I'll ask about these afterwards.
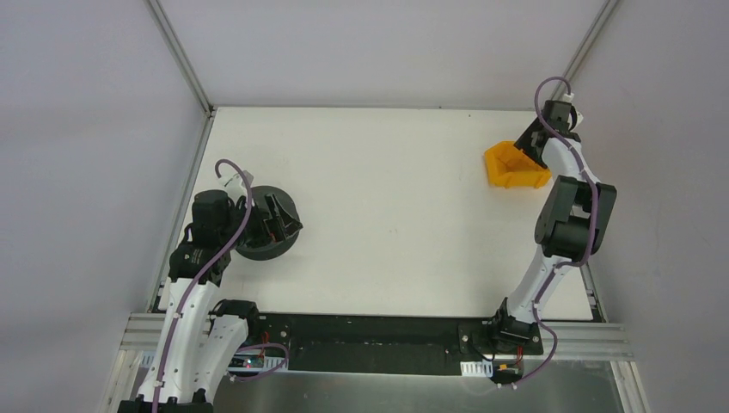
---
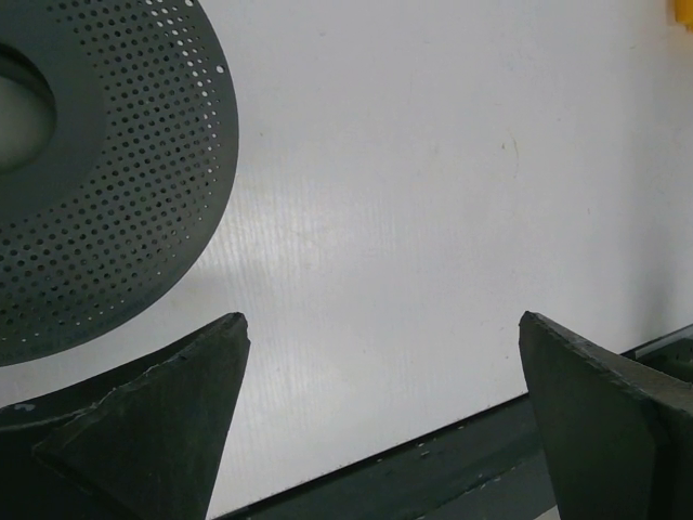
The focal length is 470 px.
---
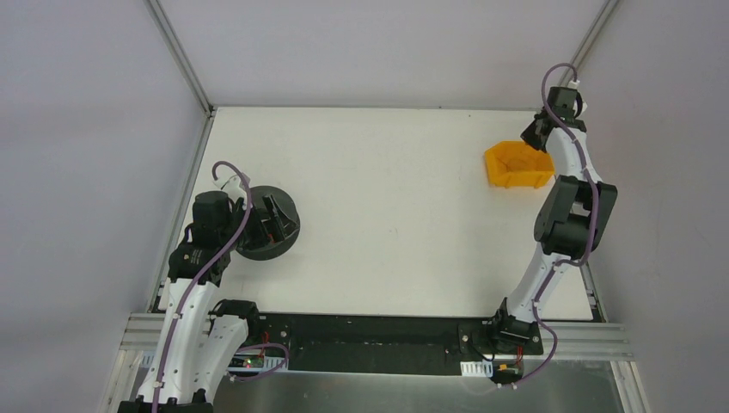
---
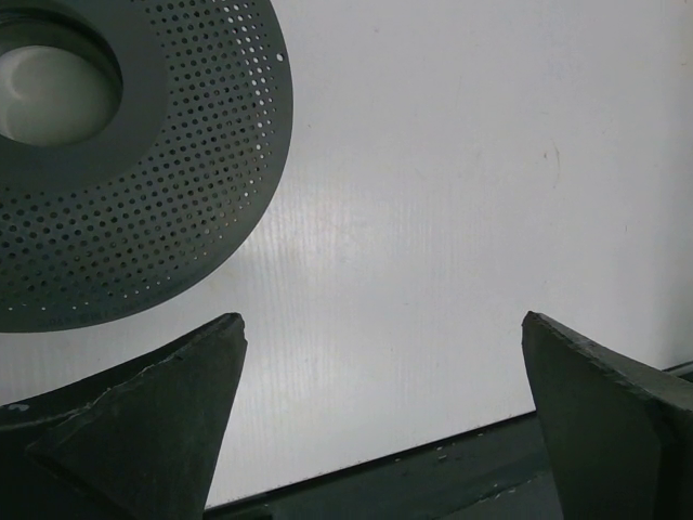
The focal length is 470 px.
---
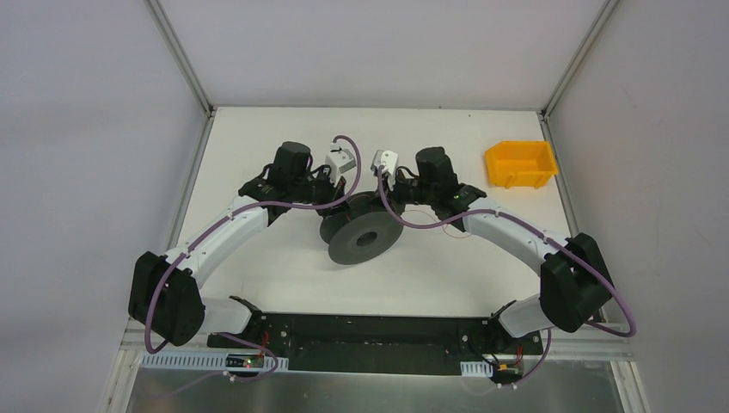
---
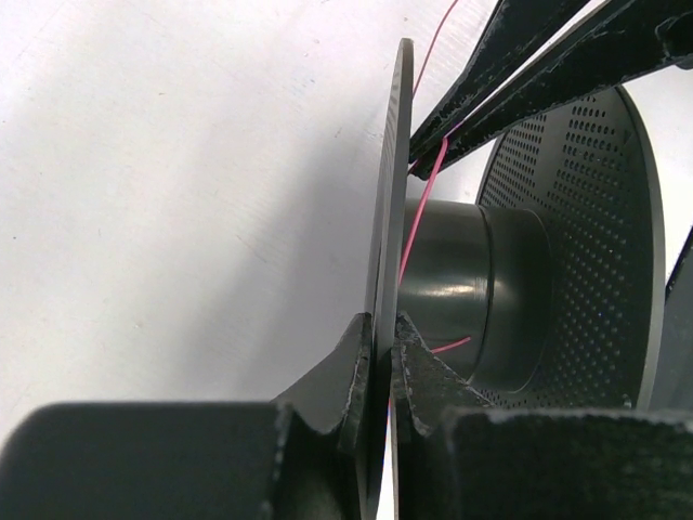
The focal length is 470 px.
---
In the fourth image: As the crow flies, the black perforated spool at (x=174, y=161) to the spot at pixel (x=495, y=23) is 27.8cm.
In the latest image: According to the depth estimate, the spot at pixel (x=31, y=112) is 28.5cm from the camera.
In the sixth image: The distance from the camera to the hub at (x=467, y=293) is 15.6cm.
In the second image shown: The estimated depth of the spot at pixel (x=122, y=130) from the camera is 20.5cm.
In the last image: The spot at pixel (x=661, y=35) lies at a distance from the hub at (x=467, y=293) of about 9.4cm.
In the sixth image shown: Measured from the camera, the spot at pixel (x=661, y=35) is 7.9cm away.
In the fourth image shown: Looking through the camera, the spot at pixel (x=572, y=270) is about 42.3cm away.
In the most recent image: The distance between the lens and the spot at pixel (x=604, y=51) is 8.7cm.
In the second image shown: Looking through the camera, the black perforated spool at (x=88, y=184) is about 20.0cm away.
